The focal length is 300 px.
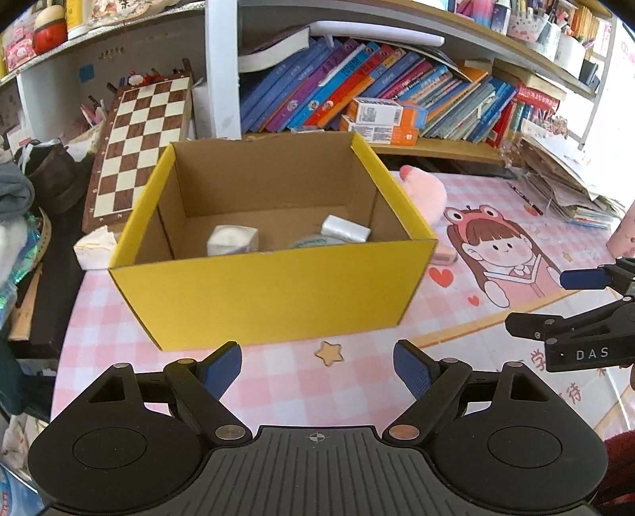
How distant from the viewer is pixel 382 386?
25.0 cm

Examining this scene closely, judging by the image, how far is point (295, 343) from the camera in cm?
27.3

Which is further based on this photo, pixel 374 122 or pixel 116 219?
pixel 374 122

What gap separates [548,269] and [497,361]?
0.778ft

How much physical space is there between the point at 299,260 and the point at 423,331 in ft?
0.558

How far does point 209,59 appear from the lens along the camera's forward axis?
31.9 cm

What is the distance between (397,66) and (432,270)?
406mm

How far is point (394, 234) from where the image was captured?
0.271 meters

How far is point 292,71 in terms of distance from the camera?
43.2cm

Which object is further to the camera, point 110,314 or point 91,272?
point 91,272

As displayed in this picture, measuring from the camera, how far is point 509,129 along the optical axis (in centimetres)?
58.0

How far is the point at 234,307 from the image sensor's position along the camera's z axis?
22.0cm

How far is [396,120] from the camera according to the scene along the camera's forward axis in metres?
0.482

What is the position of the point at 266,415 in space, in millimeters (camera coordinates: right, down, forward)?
(-43, 118, 224)

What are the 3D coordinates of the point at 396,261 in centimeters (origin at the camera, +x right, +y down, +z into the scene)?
(5.8, -0.9, 21.6)

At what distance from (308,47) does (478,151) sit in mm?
443

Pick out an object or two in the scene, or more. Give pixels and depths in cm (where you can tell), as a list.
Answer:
- white packet (345, 229): 32.2 cm
- pink plush toy (425, 195): 36.2 cm
- yellow cardboard box (274, 290): 21.4 cm
- white cube (232, 240): 31.1 cm
- tape roll (314, 241)
- chessboard (139, 139): 34.5 cm

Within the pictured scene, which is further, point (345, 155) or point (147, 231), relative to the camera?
point (345, 155)
